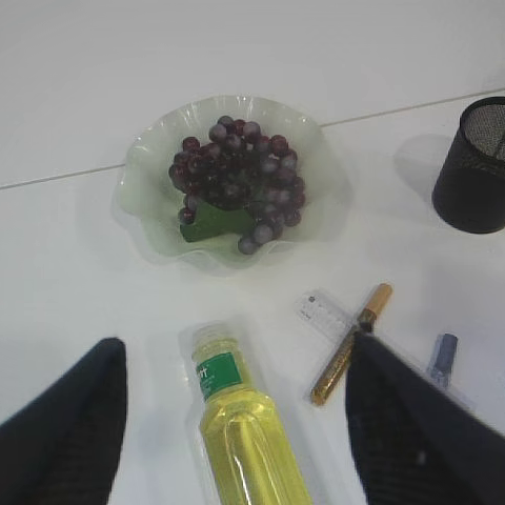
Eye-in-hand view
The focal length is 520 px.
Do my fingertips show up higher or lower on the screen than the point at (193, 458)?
The fingertips are higher in the image.
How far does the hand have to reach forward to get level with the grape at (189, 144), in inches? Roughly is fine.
I'd say 17 inches.
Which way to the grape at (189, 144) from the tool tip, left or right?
Left, no doubt.
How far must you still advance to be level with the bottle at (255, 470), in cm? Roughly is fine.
18 centimetres from the fingertips.
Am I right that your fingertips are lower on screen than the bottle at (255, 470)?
No.
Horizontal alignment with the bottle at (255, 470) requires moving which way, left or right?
Going by the photo, right.
